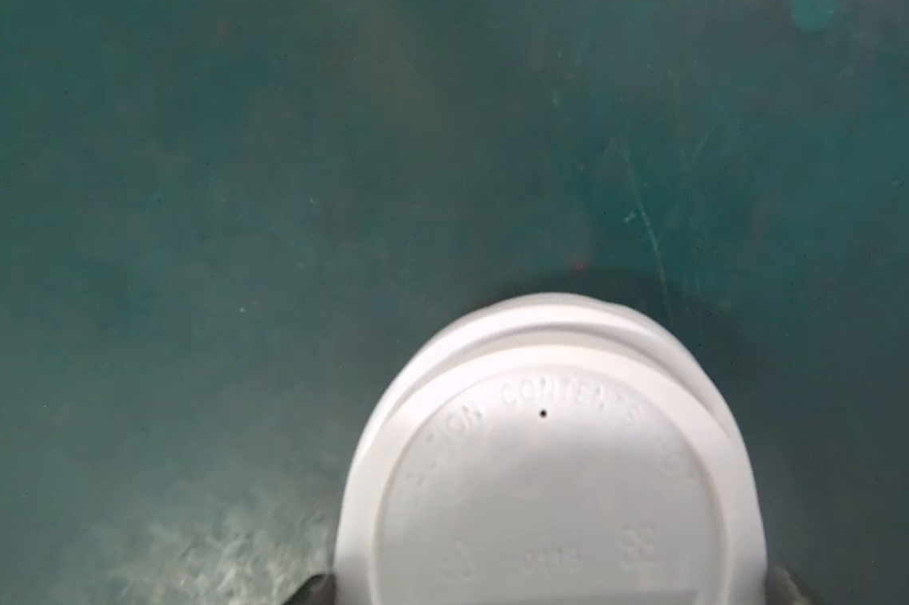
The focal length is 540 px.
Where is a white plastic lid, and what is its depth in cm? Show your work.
Location: (549, 559)
Edges: (336, 543), (764, 543)
Size in pixels = 764 - 336 = 428 px
True size: about 7.4 cm
Distance from the camera = focal length * true size / size in pixels = 540 * 7.4 / 428 = 9.3 cm
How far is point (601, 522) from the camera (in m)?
0.094
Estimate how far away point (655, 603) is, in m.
0.091
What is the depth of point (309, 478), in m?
0.120
